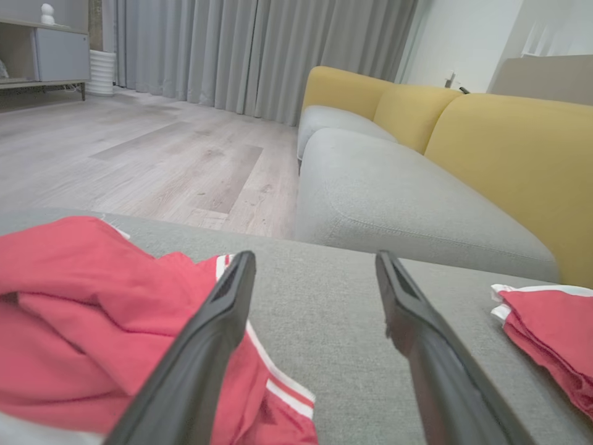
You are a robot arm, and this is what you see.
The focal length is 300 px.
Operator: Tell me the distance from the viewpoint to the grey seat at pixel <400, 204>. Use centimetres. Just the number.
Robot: 63.4
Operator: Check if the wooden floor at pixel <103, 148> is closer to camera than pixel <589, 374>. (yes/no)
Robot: No
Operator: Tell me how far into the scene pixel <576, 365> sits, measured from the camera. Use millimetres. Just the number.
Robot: 200
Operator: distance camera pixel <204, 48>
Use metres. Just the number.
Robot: 3.184
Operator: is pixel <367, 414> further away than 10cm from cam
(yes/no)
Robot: Yes
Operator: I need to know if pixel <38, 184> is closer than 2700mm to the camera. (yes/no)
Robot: Yes
